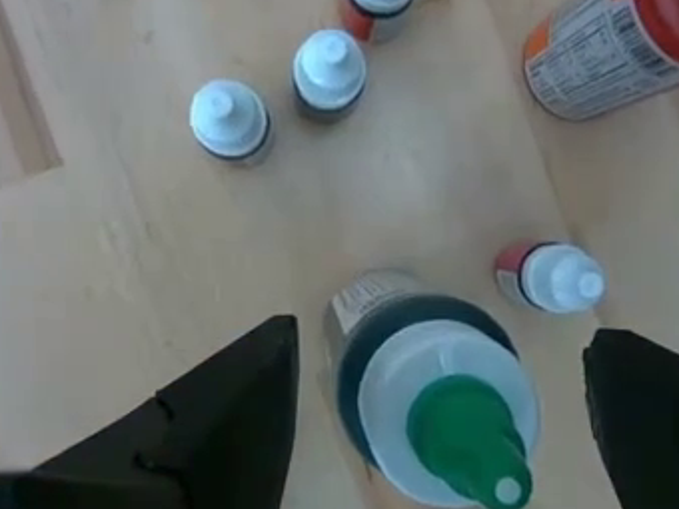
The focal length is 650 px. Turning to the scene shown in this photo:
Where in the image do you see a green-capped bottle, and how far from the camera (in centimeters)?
(434,410), 9.2 centimeters

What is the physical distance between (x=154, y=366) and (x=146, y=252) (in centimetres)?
3.2

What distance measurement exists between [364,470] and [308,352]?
0.129ft

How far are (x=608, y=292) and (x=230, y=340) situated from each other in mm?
116

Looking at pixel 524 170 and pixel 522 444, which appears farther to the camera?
pixel 524 170

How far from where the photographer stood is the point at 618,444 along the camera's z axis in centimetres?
9.0

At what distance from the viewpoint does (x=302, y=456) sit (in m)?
0.193

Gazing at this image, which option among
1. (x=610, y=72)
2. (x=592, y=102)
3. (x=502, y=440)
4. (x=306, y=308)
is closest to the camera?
(x=502, y=440)

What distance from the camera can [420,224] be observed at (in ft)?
0.629

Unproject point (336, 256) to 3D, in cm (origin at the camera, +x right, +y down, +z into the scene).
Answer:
(0.0, 0.1, 19.1)

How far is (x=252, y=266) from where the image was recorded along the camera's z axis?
0.621ft

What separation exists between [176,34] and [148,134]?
29 millimetres

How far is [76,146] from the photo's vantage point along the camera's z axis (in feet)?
0.607

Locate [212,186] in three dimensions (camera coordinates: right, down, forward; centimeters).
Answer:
(-3.6, -1.9, 18.8)

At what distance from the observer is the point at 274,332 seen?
9.8cm

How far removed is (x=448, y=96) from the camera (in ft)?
0.625

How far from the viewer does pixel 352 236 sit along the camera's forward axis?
19.1 cm

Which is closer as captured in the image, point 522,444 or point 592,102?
point 522,444
